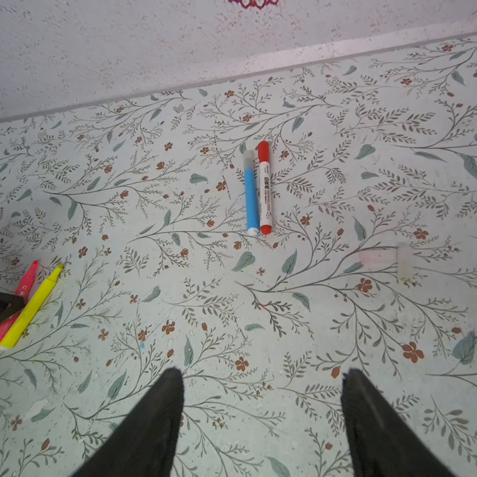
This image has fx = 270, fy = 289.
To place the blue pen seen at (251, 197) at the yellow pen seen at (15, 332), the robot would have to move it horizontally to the left in the image.
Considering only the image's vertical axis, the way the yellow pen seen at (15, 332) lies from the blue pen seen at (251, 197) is down.
